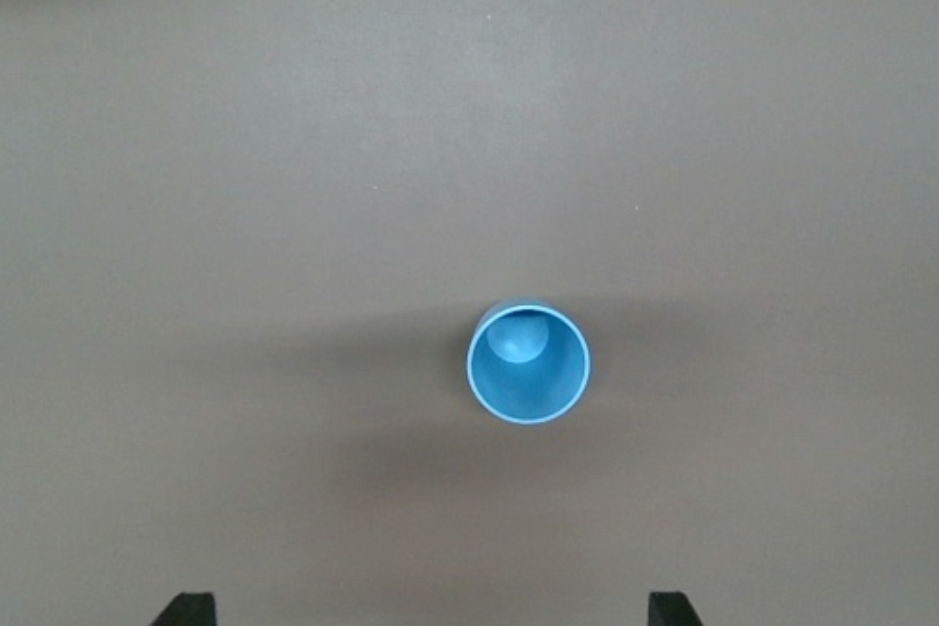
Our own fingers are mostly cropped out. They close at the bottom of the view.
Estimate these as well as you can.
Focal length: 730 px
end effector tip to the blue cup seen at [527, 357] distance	409 millimetres
